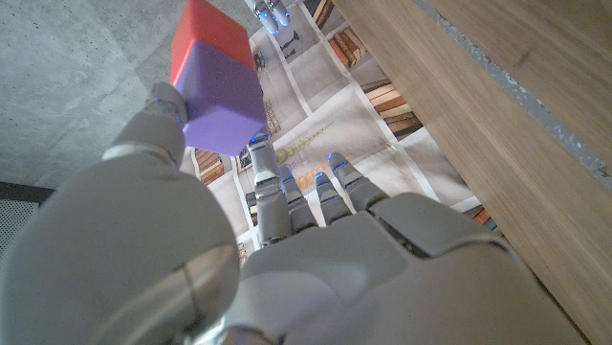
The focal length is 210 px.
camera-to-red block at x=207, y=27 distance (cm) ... 13.1
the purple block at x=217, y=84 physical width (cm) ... 5.5
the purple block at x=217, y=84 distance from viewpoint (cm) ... 11.7
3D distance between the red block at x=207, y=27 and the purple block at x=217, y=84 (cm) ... 4.2
